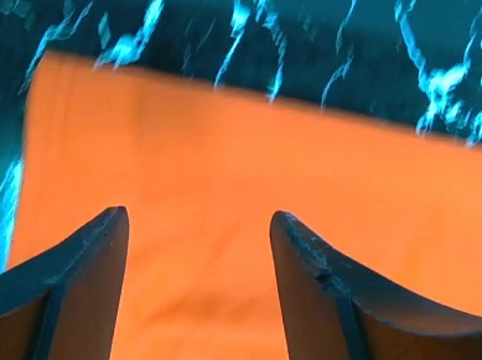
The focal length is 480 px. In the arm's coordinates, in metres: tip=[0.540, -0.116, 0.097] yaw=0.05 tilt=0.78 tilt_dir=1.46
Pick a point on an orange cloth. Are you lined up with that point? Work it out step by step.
Orange cloth: pixel (302, 194)
Spot straight below the gripper: (173, 184)
Gap right in the picture ≈ 0.065 m
Gap up in the picture ≈ -0.005 m
Picture right, in the arm's axes = (cos(yaw), sin(yaw)) = (cos(0.05), sin(0.05)) = (0.999, 0.050)
Picture up, in the arm's axes = (-sin(yaw), cos(yaw)) = (-0.050, 0.999)
Move = gap right × picture right + gap up × picture up = 0.065 × (0.999, 0.050) + (-0.005) × (-0.050, 0.999) = (0.065, -0.002) m
New position = tip + move = (0.540, -0.116) + (0.065, -0.002) = (0.605, -0.118) m
Length of the move = √(0.065² + (-0.002)²) = 0.065 m
Lined up (within 0.02 m)? 0.065 ≥ 0.02, so no
